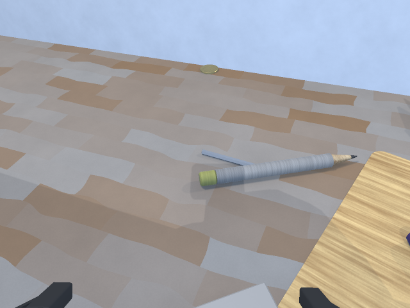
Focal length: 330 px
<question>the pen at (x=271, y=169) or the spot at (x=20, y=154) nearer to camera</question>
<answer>The pen at (x=271, y=169)</answer>
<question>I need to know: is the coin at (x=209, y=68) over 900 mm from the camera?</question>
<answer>No</answer>
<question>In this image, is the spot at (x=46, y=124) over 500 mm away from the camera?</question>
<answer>No</answer>
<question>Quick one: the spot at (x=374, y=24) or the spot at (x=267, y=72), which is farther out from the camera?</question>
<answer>The spot at (x=267, y=72)</answer>
